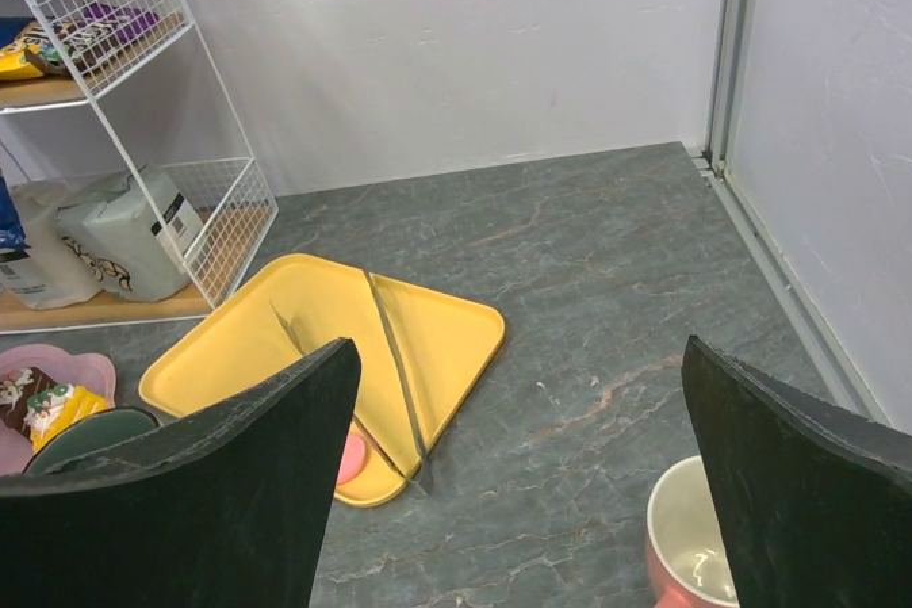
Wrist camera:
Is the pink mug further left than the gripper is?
No
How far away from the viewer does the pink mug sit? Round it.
Around 38cm
